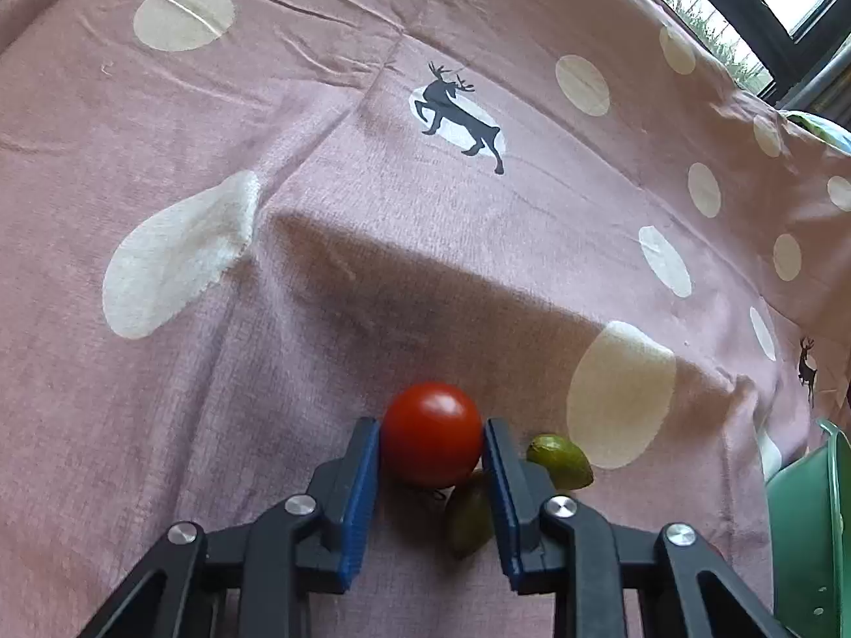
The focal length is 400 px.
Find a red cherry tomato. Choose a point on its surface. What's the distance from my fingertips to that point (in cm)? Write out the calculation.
Where the fingertips would meet: pixel (435, 435), depth ≈ 13.1 cm
Red cherry tomato: pixel (433, 426), depth ≈ 10.8 cm
Ahead = object depth - fingertip depth = 10.8 - 13.1 = -2.3 cm
Right of the fingertips ≈ -0.1 cm
Down from the fingertips ≈ -0.9 cm
Distance = √(ahead² + right² + down²) = √((-2.3)² + (-0.1)² + (-0.9)²) = 2.5 cm
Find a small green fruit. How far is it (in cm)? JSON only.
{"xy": [556, 452], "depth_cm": 13.5}
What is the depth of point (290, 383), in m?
0.11
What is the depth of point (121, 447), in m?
0.07
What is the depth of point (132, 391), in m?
0.08
